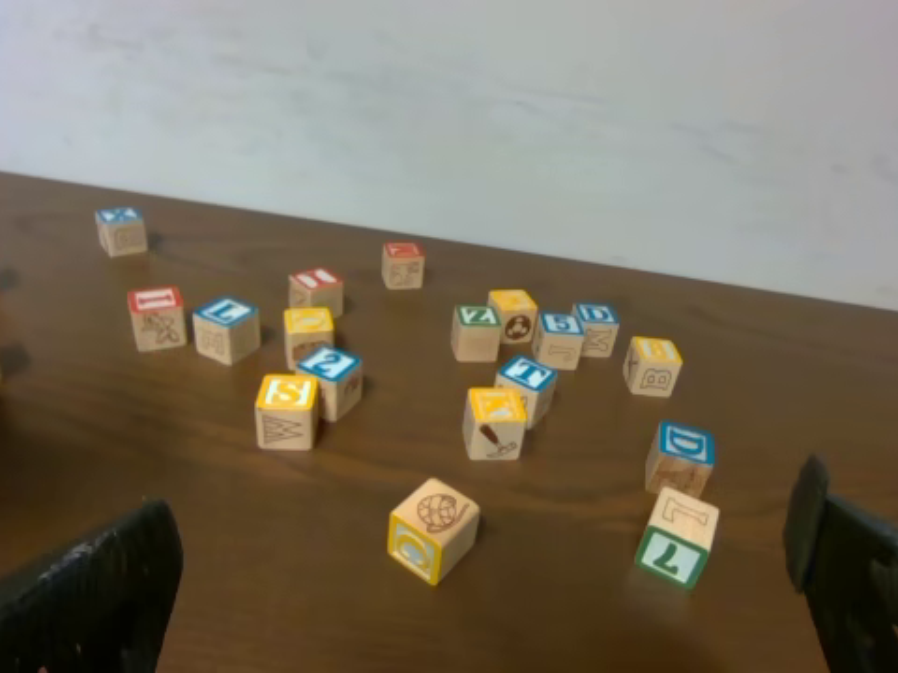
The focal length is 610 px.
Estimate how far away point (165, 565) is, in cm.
8.7
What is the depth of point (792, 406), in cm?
44.3
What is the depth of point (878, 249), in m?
0.594
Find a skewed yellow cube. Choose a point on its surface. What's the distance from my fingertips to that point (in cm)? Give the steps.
Where the fingertips would meet: pixel (479, 556), depth ≈ 9.5 cm
Skewed yellow cube: pixel (285, 410), depth ≈ 32.2 cm
Ahead = object depth - fingertip depth = 32.2 - 9.5 = 22.7 cm
Right of the fingertips ≈ -10.3 cm
Down from the fingertips ≈ 0.6 cm
Total distance = sqrt(ahead^2 + right^2 + down^2) = sqrt(22.7^2 + (-10.3)^2 + 0.6^2) = 24.9 cm
